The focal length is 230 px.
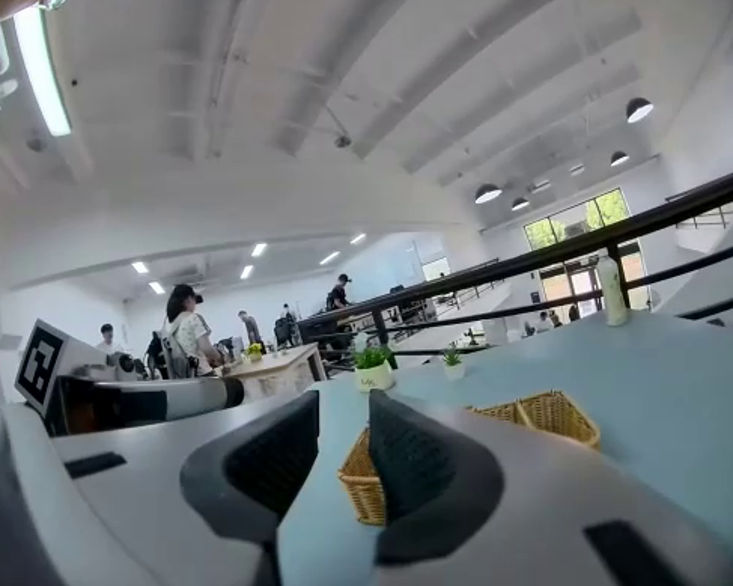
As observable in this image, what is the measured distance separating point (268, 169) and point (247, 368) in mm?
2662

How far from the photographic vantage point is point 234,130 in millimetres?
2265

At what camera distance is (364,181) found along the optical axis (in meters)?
3.92

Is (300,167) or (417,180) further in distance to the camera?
(417,180)

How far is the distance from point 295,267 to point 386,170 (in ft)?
10.69

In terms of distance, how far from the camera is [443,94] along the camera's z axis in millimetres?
2820

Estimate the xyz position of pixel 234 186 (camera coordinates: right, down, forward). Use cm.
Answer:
(-169.5, -137.7, 247.1)

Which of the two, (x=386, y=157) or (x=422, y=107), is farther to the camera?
(x=386, y=157)

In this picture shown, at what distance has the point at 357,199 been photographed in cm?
371.4

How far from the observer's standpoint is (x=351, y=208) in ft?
11.81

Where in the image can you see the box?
(536,416)

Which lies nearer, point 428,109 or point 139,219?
point 139,219

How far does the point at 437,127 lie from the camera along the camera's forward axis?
11.745 ft

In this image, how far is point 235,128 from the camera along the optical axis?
2.26m

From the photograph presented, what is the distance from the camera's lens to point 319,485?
324mm

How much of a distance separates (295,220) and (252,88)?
5.747ft

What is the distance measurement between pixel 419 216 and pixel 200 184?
403.3 centimetres

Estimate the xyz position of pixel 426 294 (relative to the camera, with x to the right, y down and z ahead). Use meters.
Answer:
(0.350, 0.010, 1.311)
